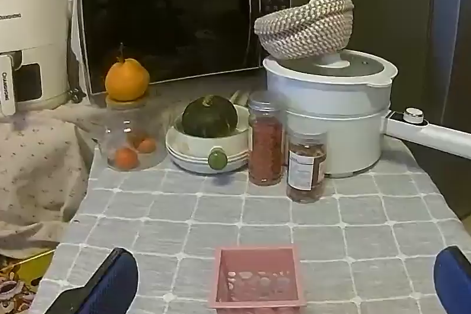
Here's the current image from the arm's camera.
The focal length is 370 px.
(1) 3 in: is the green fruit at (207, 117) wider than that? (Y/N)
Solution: Y.
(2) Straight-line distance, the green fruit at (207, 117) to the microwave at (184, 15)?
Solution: 9.1 in.
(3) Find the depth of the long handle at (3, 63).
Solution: 20.7 in.
